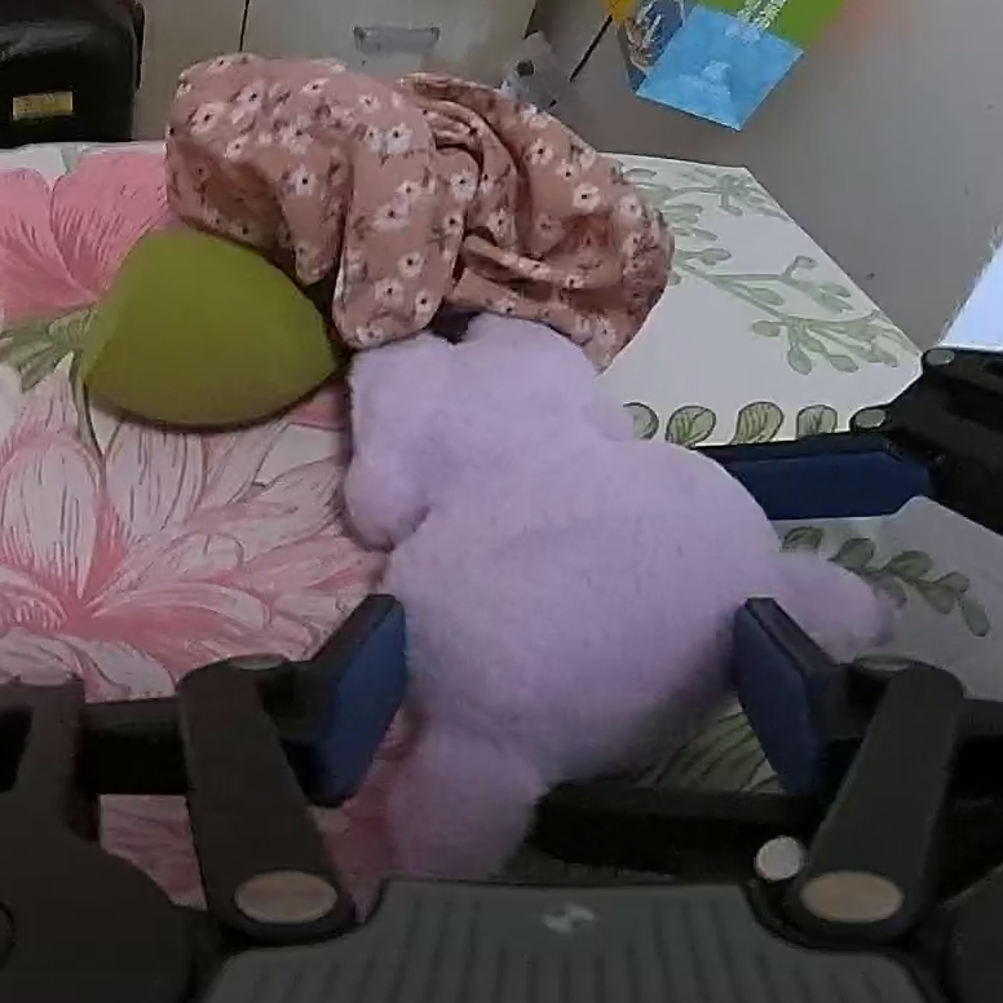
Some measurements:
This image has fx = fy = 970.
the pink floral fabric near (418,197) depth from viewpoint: 7.1 in
